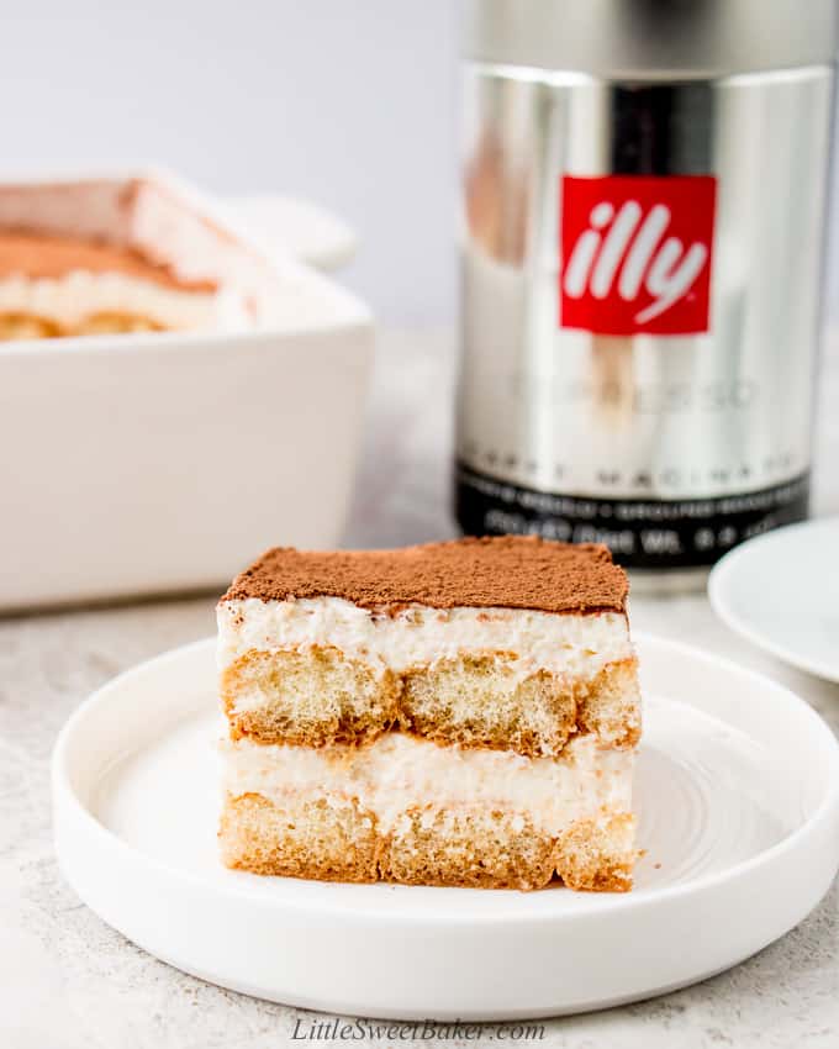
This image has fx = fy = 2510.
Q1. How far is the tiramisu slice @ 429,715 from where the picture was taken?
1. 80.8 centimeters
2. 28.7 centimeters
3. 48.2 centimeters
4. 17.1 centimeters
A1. 3

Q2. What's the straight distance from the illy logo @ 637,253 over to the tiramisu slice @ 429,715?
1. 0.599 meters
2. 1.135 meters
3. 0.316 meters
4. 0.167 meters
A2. 4

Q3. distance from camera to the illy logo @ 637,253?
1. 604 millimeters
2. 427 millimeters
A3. 1

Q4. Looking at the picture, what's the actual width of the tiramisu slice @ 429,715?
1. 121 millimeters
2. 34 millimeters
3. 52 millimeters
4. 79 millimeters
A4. 4

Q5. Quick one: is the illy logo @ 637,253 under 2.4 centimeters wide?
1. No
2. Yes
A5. 1

